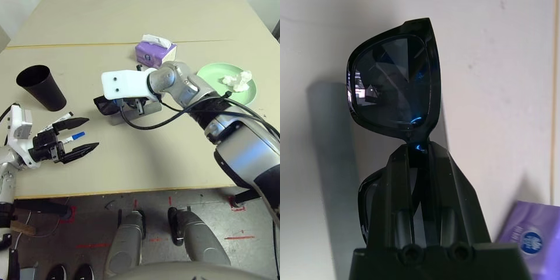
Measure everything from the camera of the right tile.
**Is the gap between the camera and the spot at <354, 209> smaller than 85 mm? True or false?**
false

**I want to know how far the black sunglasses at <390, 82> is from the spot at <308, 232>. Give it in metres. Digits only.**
0.110

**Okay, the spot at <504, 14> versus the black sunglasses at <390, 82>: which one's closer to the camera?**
black sunglasses at <390, 82>

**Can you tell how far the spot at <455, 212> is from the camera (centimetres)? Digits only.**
8.4

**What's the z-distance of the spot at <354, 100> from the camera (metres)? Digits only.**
0.131

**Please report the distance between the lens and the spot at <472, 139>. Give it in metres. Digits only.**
0.253

